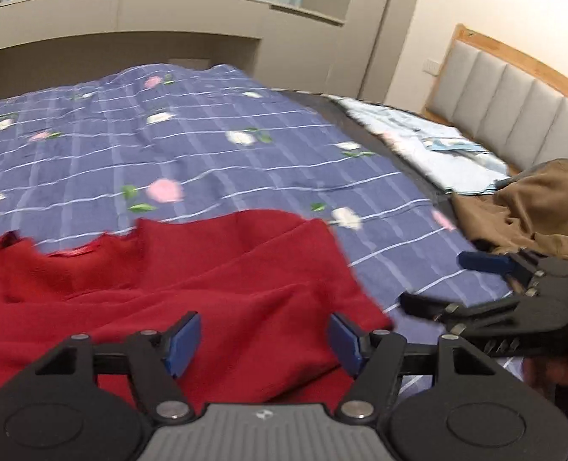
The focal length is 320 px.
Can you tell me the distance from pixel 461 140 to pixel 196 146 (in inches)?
34.77

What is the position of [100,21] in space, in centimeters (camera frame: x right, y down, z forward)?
(-70.5, -84.2, 87.7)

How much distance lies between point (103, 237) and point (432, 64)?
2.003 m

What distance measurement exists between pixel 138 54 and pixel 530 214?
5.887 ft

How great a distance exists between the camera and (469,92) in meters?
1.214

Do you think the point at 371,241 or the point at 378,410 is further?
the point at 371,241

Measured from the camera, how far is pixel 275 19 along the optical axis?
1.258 meters

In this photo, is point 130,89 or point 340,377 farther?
point 130,89

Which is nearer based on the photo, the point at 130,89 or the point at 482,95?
the point at 130,89

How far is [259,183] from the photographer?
0.409m

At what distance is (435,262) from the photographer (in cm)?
37.3

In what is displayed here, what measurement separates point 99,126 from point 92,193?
236 millimetres

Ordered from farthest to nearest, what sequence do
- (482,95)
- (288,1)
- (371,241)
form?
1. (288,1)
2. (482,95)
3. (371,241)

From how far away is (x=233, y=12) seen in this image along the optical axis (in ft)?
3.754

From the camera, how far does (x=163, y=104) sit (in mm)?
600

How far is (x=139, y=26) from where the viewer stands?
0.983m

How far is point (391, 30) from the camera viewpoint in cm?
158.9

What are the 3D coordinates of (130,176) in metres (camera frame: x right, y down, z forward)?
(-0.209, -0.075, 0.390)

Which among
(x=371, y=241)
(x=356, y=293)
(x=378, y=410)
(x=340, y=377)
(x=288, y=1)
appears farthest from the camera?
(x=288, y=1)

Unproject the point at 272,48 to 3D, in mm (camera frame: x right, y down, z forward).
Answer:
(-44, -894, 1359)

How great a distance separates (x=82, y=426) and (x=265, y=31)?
1582 millimetres

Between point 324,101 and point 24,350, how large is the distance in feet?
3.609

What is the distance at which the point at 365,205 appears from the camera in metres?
0.450
